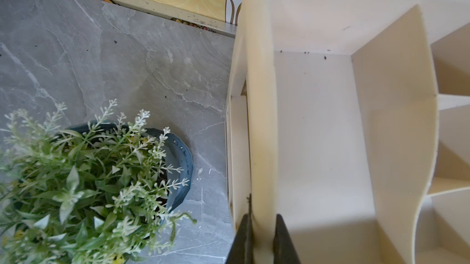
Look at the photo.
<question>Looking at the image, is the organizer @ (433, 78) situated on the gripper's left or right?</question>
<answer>Should be right.</answer>
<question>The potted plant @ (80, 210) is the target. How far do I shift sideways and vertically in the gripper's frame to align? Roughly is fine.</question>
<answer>The gripper should go 14 cm to the left and 3 cm down.</answer>
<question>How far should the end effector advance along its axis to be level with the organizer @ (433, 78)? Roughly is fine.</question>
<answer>Roughly 4 cm.</answer>
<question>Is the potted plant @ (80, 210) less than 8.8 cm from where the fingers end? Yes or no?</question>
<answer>no</answer>
